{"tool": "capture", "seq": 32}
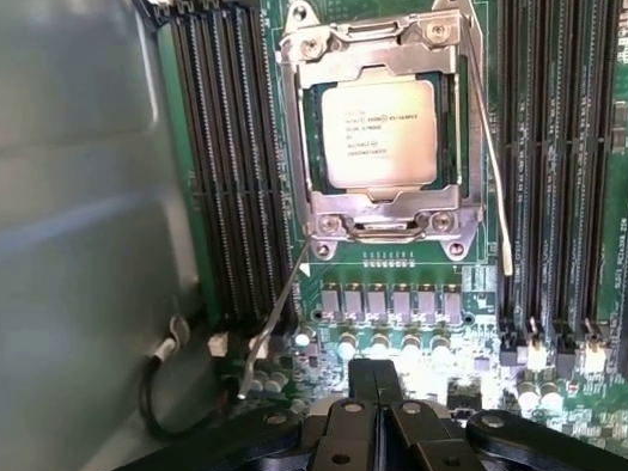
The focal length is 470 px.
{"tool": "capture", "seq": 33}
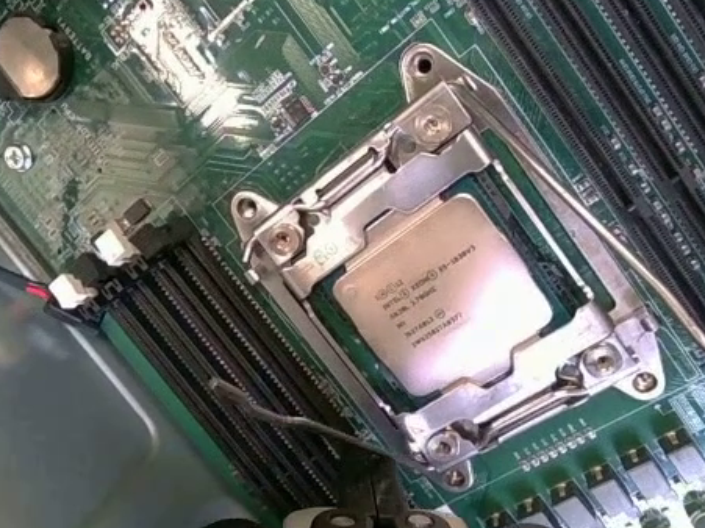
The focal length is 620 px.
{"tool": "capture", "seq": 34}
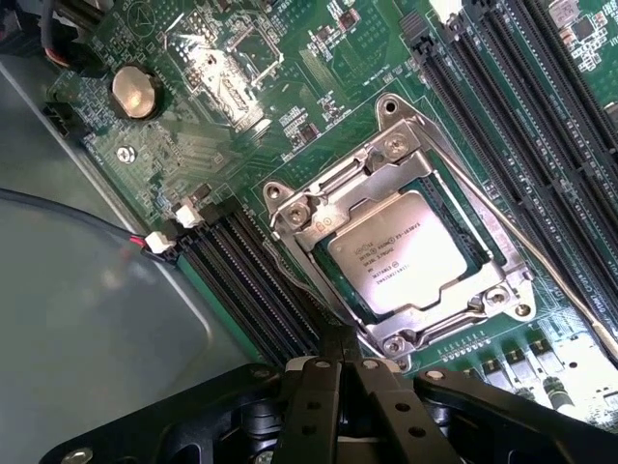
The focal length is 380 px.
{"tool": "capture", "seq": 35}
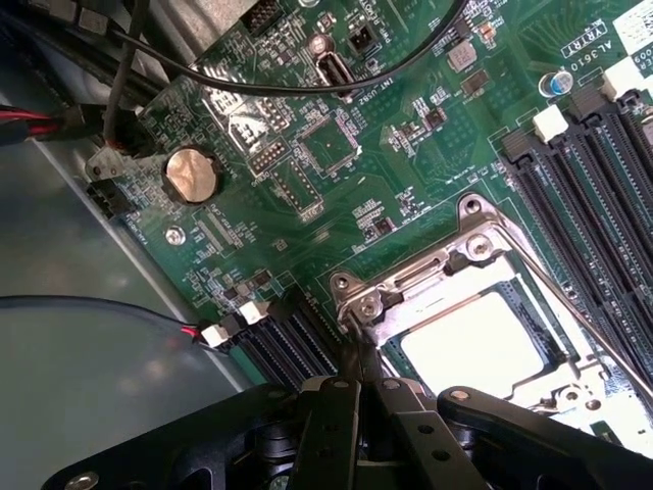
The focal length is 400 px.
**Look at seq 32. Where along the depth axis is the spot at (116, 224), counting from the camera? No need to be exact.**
7 inches

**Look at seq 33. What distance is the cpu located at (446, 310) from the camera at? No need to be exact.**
6 inches

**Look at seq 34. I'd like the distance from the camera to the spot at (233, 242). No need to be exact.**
7 inches

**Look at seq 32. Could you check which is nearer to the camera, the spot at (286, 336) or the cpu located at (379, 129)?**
the cpu located at (379, 129)

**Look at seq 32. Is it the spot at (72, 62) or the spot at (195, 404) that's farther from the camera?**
the spot at (195, 404)

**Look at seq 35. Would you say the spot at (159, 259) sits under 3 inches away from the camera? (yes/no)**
no

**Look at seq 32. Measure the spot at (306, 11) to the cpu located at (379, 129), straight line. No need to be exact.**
2 inches

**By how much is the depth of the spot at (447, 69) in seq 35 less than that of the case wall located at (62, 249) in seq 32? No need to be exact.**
1 inch

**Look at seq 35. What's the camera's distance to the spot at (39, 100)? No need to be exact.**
6 inches

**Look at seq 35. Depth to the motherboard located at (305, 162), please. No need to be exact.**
6 inches

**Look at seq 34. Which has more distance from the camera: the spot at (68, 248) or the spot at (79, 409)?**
the spot at (68, 248)

